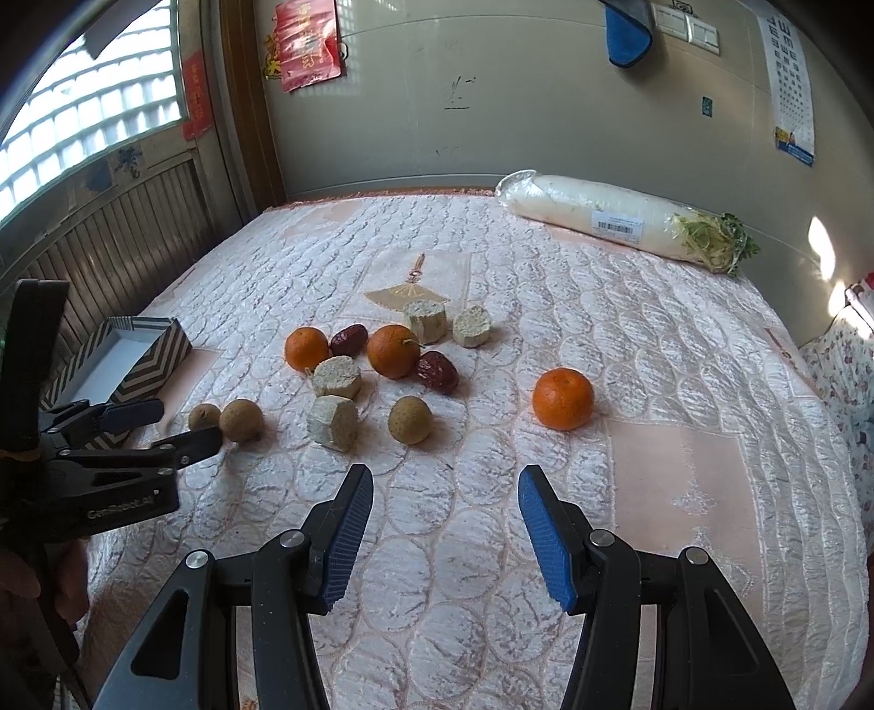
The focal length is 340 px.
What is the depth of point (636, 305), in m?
0.250
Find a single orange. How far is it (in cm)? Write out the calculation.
Pixel: (564, 398)
Endpoints: (562, 367), (562, 431)
Size in pixels = 431 - 367 = 64 px
Actual size: about 3.3 cm
Distance from the camera = focal length * actual size / size in pixels = 340 * 3.3 / 64 = 17.5 cm
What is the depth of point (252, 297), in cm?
30.7
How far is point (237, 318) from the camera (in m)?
0.283
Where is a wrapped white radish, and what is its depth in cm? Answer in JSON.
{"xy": [612, 215], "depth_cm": 30.4}
